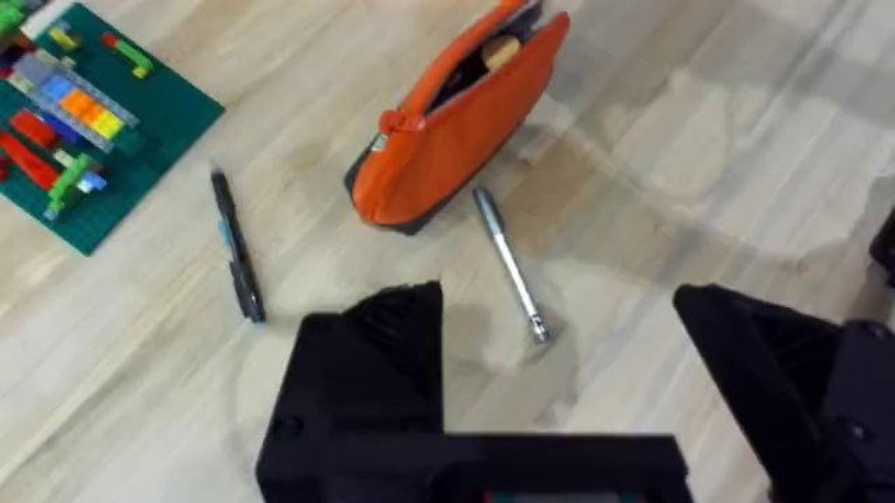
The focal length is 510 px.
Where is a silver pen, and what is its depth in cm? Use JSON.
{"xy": [511, 266], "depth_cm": 42.9}
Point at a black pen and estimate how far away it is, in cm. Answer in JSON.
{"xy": [239, 245], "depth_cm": 41.1}
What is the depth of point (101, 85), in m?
0.42
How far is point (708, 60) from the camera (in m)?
0.50
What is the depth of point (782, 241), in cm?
46.9
